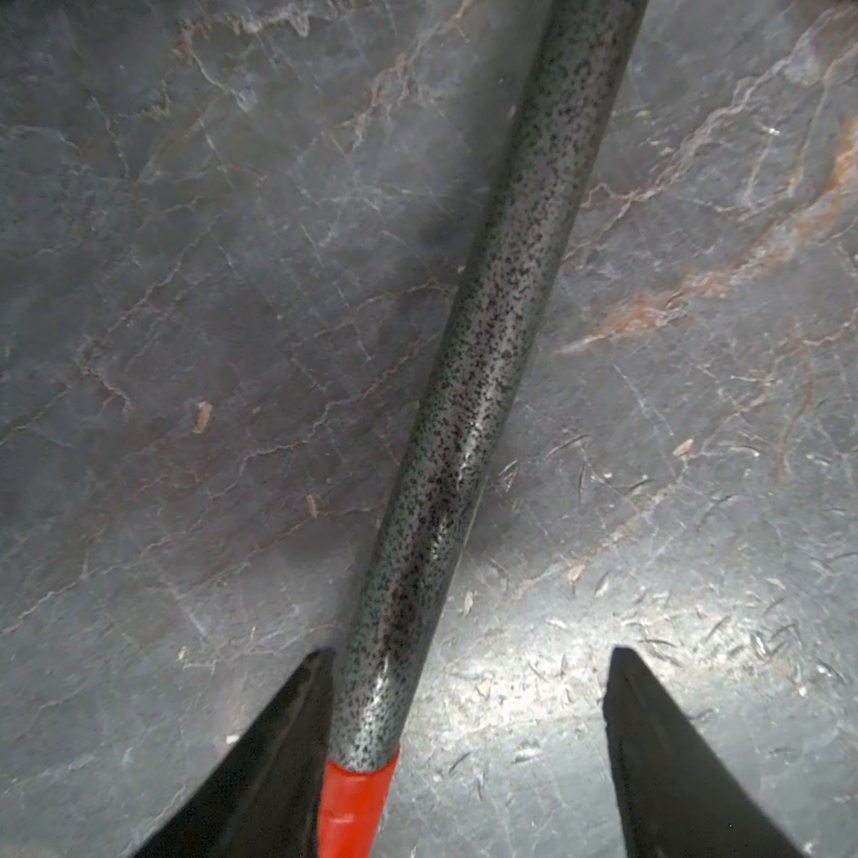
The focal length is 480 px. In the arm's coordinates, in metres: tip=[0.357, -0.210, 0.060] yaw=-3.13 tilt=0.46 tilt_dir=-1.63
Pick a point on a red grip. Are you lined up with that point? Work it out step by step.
Red grip: at (355, 794)
Where the gripper would land: (462, 596)
Error right in the picture ≈ -0.028 m
Error up in the picture ≈ -0.041 m
Picture right, in the arm's axes = (cos(yaw), sin(yaw)) = (cos(-3.13), sin(-3.13)) = (-1.000, -0.012)
Picture up, in the arm's axes = (-sin(yaw), cos(yaw)) = (0.012, -1.000)
Move = error right × picture right + error up × picture up = -0.028 × (-1.000, -0.012) + (-0.041) × (0.012, -1.000) = (0.028, 0.041) m
Goal = tip + move = (0.357, -0.210) + (0.028, 0.041) = (0.385, -0.169) m
Length of the move = √(0.028² + 0.041²) = 0.050 m
Lined up (within 0.02 m)? 0.050 ≥ 0.02, so no
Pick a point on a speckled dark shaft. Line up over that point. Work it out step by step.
Speckled dark shaft: at (593, 28)
Where the gripper would land: (462, 596)
Error right in the picture ≈ 0.032 m
Error up in the picture ≈ 0.137 m
Picture right, in the arm's axes = (cos(yaw), sin(yaw)) = (cos(-3.13), sin(-3.13)) = (-1.000, -0.012)
Picture up, in the arm's axes = (-sin(yaw), cos(yaw)) = (0.012, -1.000)
Move = error right × picture right + error up × picture up = 0.032 × (-1.000, -0.012) + 0.137 × (0.012, -1.000) = (-0.030, -0.137) m
Goal = tip + move = (0.357, -0.210) + (-0.030, -0.137) = (0.327, -0.347) m
Length of the move = √((-0.030)² + (-0.137)²) = 0.140 m
Lined up before moving (within 0.02 m)? 0.140 ≥ 0.02, so no
